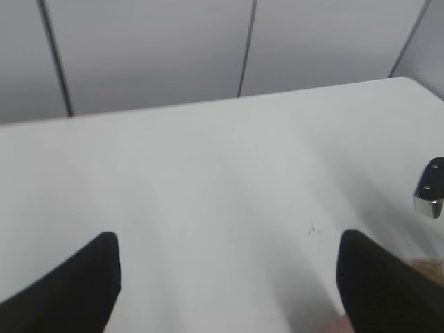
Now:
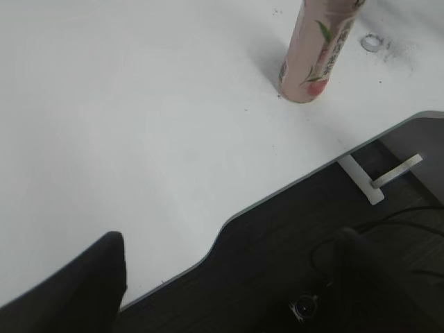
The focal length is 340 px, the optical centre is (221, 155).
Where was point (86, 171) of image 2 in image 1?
out of view
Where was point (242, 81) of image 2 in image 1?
out of view
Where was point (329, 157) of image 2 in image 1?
out of view
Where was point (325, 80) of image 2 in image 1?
out of view
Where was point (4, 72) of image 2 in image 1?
out of view
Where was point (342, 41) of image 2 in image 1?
out of view
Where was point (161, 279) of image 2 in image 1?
out of view
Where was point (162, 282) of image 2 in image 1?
out of view
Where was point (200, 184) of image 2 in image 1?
out of view
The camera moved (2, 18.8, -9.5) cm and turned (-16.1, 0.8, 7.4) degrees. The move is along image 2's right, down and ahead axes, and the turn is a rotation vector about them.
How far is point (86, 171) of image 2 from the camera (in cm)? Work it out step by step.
In image 1: out of view, so can't triangulate
Depth by eye ≈ 32.4 cm
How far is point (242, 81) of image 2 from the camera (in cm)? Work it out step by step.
In image 1: out of view, so can't triangulate
Depth by eye ≈ 39.6 cm
